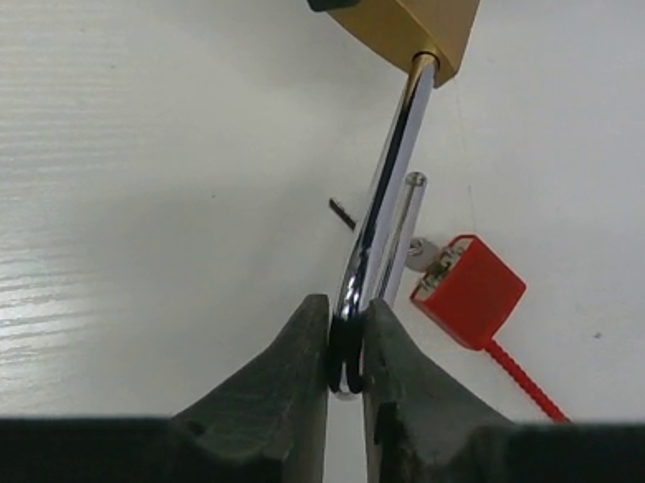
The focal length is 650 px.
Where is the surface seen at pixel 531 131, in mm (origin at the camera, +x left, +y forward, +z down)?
(-90, 274, -47)

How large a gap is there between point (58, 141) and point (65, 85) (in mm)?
19

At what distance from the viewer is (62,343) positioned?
0.211 m

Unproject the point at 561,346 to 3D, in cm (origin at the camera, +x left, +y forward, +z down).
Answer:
(-10.2, 27.1, 4.5)

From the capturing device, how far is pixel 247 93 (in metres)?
0.236

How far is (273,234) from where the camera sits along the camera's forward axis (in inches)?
9.26

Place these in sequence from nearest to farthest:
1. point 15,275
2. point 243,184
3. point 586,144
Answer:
point 15,275 < point 243,184 < point 586,144

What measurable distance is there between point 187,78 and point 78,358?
4.00 inches

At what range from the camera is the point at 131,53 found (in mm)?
224

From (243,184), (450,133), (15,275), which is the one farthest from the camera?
(450,133)

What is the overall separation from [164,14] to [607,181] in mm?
199

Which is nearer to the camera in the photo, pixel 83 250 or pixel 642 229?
pixel 83 250

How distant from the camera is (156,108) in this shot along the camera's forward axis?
0.225 meters

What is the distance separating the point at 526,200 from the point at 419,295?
68 millimetres

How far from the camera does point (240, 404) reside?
86 millimetres

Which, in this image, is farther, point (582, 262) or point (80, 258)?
point (582, 262)

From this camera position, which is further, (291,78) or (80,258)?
(291,78)

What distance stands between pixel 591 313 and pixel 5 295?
0.748 ft

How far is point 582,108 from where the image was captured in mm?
284

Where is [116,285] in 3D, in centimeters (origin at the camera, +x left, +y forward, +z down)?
(6.8, 21.7, 1.4)

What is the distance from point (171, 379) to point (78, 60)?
11.1cm

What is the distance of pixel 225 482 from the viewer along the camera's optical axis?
0.136 ft

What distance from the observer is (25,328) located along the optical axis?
20.8cm
